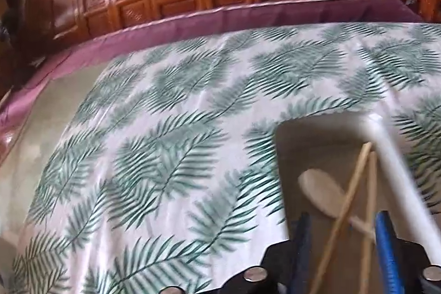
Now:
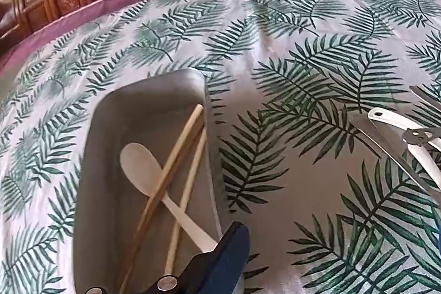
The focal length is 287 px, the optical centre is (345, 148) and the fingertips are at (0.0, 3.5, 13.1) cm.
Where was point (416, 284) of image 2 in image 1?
out of view
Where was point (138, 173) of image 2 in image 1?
[319, 197]
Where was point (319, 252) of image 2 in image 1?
out of view
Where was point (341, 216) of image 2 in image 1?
out of view
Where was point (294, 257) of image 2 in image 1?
out of view
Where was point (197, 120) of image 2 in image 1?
[368, 155]
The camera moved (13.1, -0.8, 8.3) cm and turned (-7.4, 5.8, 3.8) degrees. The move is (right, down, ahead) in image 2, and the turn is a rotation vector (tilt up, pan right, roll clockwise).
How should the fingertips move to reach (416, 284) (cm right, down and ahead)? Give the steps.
In image 1: out of view, so can't triangulate
Estimated depth: about 19.3 cm
Right of the camera: about 5.3 cm
Down from the camera: about 10.2 cm
From the fingertips = (right, down, depth) - fingertips = (5.3, 10.2, 19.3) - (0.0, 3.5, 13.1) = (5.3, 6.7, 6.2) cm
Between the fingers? no
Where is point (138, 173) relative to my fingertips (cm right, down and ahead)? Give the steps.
In image 1: (319, 197)
Lens distortion: too large to triangulate
Estimated depth: about 20.0 cm
Right of the camera: about -17.9 cm
Down from the camera: about 2.2 cm
From the fingertips = (right, down, depth) - fingertips = (-17.9, 2.2, 20.0) - (0.0, 3.5, 13.1) = (-17.9, -1.3, 6.9) cm
Between the fingers? no
